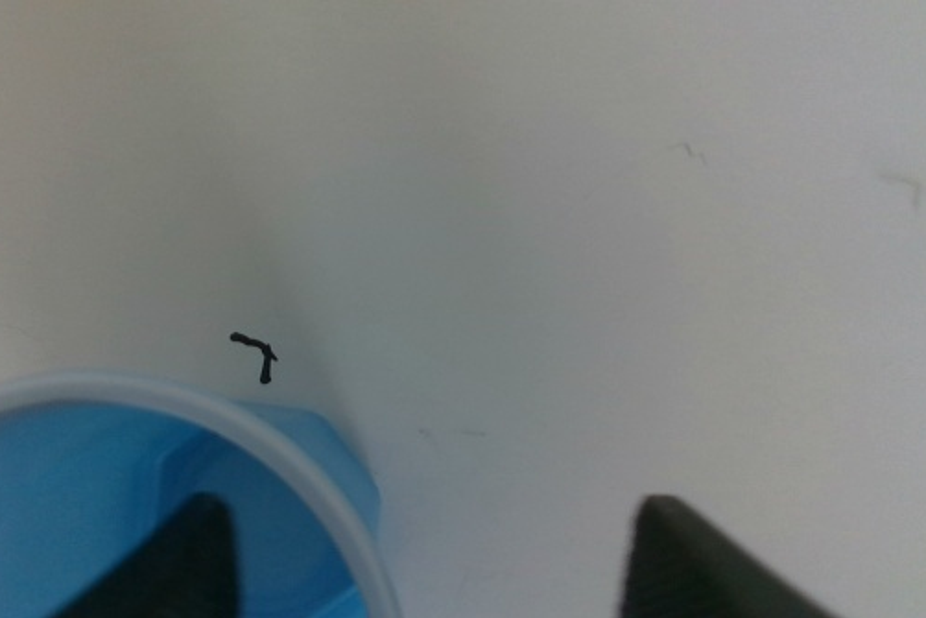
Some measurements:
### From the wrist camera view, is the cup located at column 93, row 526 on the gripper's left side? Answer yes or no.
Yes.

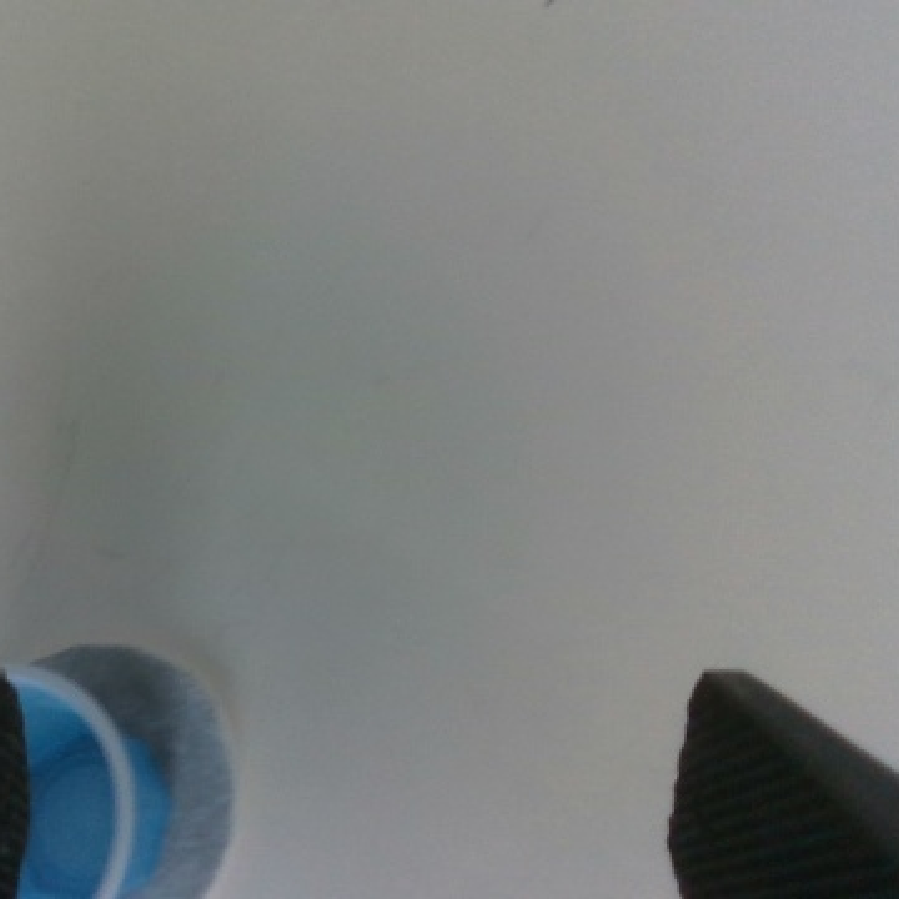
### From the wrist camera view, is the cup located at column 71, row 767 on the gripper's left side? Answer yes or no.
Yes.

